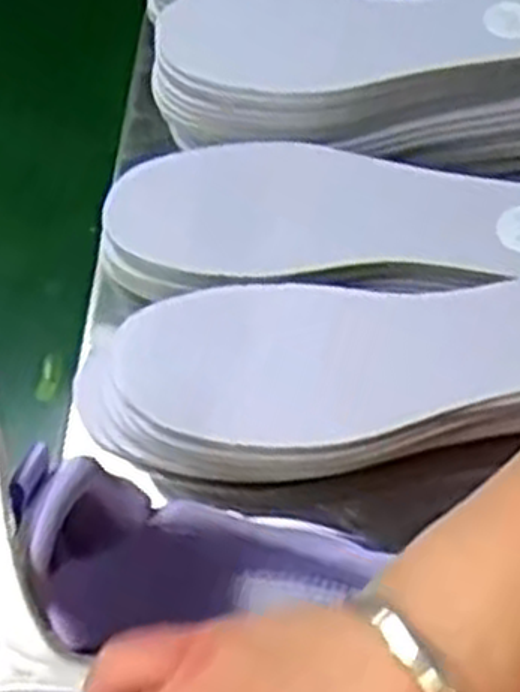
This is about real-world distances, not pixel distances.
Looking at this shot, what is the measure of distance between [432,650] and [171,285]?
28.3 centimetres

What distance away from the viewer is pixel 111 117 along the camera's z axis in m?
0.640

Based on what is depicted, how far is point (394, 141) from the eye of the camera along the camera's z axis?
572 mm

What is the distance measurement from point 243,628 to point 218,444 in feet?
0.515

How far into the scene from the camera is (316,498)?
0.497 metres

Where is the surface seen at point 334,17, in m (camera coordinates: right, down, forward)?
(0.040, -0.170, 0.565)

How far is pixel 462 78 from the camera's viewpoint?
1.802 ft

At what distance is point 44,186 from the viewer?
0.637 metres

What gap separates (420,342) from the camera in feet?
1.519

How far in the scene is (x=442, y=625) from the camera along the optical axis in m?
0.273

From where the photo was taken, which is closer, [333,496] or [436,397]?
[436,397]

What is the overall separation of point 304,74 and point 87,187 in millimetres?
150

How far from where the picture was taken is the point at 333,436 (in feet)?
1.449

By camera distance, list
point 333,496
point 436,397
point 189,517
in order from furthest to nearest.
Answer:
1. point 333,496
2. point 436,397
3. point 189,517

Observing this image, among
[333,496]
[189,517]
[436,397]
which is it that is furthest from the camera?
[333,496]

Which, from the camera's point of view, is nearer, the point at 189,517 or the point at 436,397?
the point at 189,517

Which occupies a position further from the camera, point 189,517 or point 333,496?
point 333,496

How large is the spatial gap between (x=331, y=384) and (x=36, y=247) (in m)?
0.233

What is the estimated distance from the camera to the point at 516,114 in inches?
22.46

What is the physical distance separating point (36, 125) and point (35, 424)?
0.211 metres

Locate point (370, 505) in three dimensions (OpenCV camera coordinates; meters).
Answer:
(0.052, 0.075, 0.505)

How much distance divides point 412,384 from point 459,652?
0.625ft

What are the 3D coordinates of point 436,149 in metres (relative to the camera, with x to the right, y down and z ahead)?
(0.096, -0.106, 0.582)
